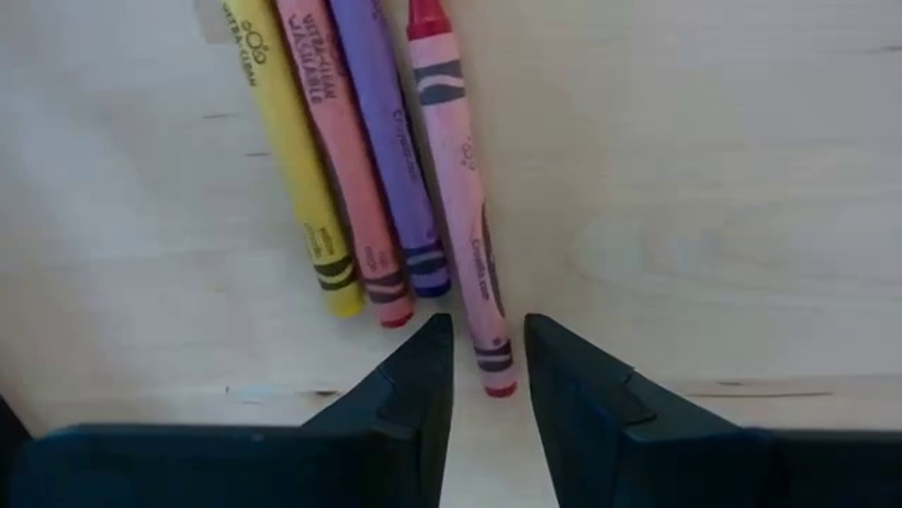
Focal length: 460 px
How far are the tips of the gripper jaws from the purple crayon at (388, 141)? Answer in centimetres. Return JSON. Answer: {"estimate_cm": 5.2}
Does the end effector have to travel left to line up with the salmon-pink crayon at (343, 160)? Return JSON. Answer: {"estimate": true}
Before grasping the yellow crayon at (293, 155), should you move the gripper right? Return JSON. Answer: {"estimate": false}
